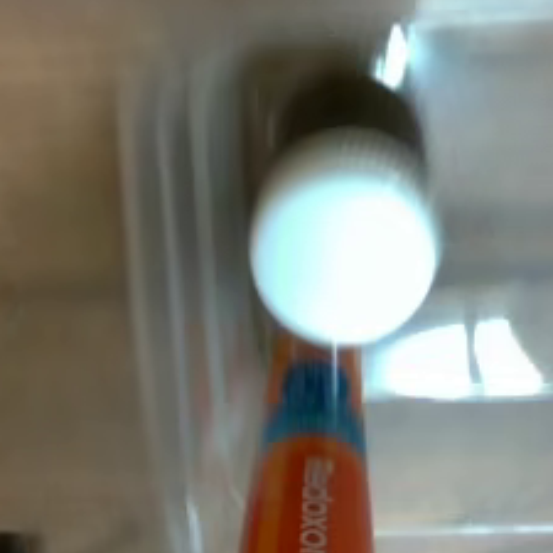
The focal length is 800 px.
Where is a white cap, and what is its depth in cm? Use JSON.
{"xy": [345, 234], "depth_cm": 11.6}
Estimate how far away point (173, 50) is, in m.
0.220
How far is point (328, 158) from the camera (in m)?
0.116
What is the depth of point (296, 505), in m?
0.153
